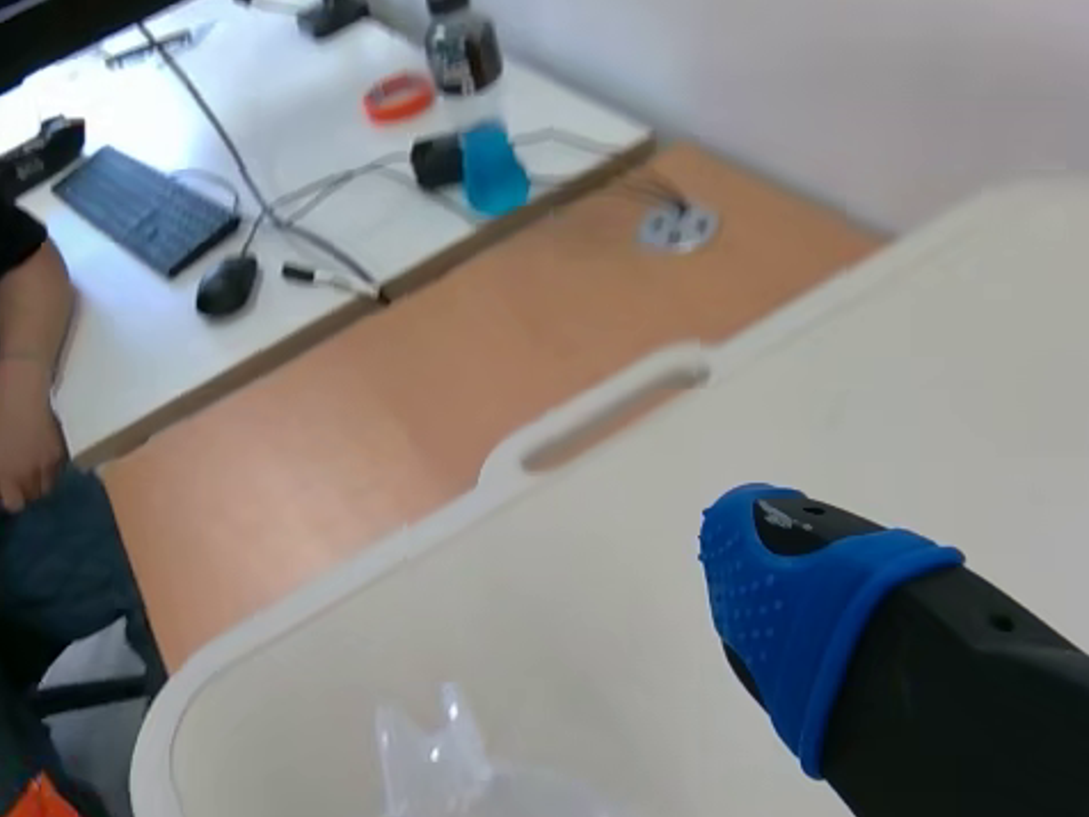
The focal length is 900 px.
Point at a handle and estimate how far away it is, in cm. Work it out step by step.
Position in the image: (678, 367)
Edge pixels: (481, 481), (705, 352)
Apparent span = √((705 − 481)² + (481 − 352)²) = 258 px
Real span ≈ 13.0 cm
Distance = focal length × real span ÷ apparent span = 900 × 13.0 ÷ 258 = 45.3 cm
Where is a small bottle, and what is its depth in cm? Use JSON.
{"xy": [465, 58], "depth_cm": 81.9}
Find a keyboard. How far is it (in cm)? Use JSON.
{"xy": [145, 211], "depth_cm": 115.4}
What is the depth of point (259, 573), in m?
0.73
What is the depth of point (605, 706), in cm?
33.8
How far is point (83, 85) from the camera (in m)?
1.55
